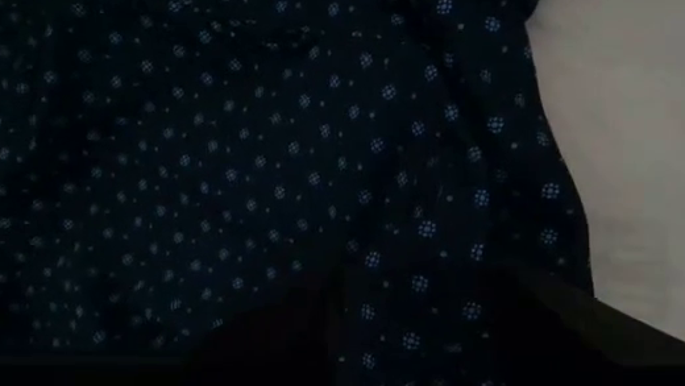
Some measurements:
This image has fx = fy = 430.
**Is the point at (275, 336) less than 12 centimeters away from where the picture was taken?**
yes

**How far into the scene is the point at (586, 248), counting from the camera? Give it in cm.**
13.7 centimeters

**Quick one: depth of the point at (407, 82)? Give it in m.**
0.164 meters

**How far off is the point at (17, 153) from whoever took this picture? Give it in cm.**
23.1 centimeters

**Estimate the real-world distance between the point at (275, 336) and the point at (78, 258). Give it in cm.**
21.2 centimeters

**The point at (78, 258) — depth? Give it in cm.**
23.1 centimeters

